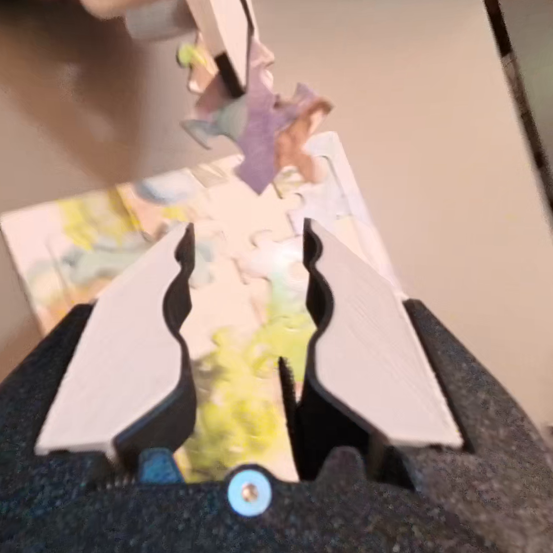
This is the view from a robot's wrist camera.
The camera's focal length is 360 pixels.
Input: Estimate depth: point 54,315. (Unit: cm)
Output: Maybe 18.2 cm.
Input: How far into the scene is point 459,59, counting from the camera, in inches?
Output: I'd say 12.6 in.
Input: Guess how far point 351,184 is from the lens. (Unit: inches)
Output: 10.3 in or so.
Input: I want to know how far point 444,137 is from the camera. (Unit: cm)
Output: The depth is 30.3 cm.
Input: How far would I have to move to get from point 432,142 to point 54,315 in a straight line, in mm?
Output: Straight line: 296 mm.
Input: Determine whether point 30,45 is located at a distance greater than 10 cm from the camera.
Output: Yes.
